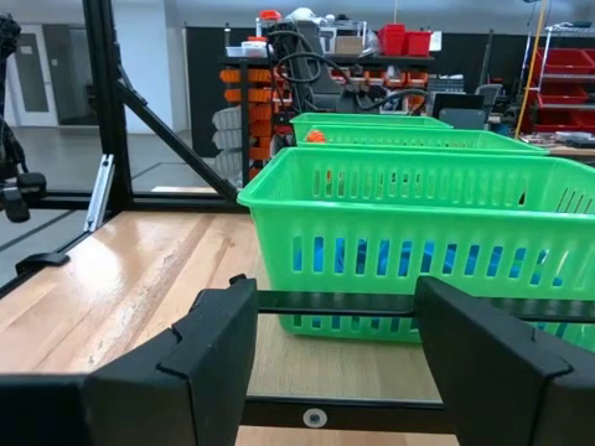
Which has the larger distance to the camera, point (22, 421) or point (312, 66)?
Point (312, 66), by depth.
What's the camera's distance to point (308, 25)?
Around 68.9 cm.
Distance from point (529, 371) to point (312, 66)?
Around 65.1 cm.
